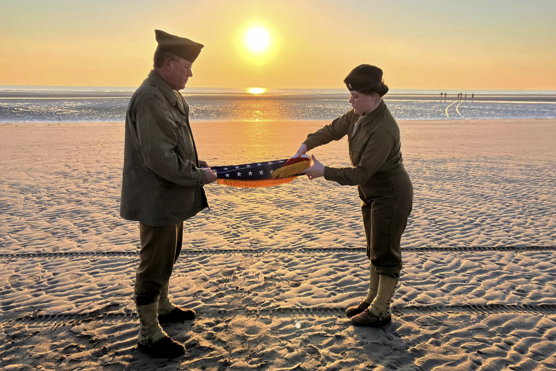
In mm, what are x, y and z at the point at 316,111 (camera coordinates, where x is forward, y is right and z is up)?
(41406, 4573, 8732)

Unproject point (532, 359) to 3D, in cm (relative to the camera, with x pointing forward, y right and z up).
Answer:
(308, 223, -152)

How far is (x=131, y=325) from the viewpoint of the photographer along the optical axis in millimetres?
3553

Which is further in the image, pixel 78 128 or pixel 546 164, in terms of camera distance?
pixel 78 128

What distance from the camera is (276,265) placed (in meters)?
4.80

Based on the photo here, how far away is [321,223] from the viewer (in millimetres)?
6430

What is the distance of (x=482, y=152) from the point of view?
13.6 metres

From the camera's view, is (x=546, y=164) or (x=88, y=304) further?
(x=546, y=164)

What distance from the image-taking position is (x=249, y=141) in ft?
53.1

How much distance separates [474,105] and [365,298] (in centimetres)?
6059

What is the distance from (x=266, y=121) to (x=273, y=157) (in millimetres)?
15508

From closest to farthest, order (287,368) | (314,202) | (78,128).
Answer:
(287,368) < (314,202) < (78,128)

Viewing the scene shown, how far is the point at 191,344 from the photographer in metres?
3.30

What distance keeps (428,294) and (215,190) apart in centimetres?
588

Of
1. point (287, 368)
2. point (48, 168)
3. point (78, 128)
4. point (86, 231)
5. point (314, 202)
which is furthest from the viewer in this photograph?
point (78, 128)

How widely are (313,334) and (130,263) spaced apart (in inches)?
109

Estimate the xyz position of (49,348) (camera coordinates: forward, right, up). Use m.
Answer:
(3.20, -2.08, -1.48)

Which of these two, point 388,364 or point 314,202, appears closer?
point 388,364

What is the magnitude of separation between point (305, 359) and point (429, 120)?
2937cm

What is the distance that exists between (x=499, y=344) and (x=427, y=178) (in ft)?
22.7

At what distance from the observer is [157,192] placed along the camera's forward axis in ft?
9.43

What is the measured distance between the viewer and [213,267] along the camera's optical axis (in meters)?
4.75

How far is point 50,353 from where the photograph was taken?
313cm
